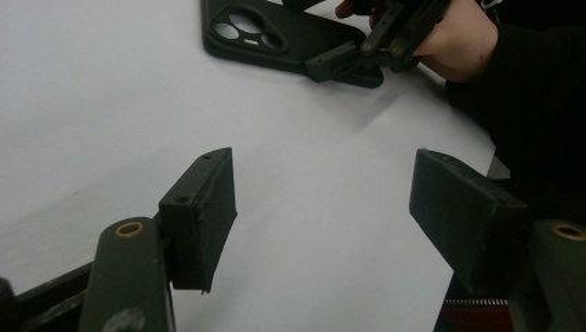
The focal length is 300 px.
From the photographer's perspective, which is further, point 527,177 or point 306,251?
point 527,177

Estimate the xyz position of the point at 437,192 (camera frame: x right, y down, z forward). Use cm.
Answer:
(4.6, 0.8, 9.5)

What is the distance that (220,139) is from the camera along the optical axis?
0.18 m

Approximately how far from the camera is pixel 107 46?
0.606 feet

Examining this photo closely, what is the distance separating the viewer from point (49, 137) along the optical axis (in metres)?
0.14

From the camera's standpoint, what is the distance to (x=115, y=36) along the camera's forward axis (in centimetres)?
19.1

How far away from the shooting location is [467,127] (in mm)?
321

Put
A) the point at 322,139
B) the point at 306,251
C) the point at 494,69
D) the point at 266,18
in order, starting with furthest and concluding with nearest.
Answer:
the point at 494,69
the point at 266,18
the point at 322,139
the point at 306,251

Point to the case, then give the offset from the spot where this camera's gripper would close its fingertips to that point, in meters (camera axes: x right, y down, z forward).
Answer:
(277, 42), offset (-0.023, -0.102, 0.130)

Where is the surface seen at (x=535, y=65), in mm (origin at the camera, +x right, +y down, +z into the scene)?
(229, -95, 281)

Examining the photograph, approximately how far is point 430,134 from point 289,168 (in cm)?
16.2

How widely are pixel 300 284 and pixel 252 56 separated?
162 millimetres

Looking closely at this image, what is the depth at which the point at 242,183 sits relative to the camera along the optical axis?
6.95 inches

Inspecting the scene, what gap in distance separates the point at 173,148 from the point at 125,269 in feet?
0.40

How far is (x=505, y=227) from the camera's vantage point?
0.07m

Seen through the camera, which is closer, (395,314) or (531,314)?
(531,314)

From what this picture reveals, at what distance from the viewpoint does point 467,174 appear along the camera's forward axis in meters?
0.09

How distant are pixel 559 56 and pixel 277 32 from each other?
26.2 centimetres
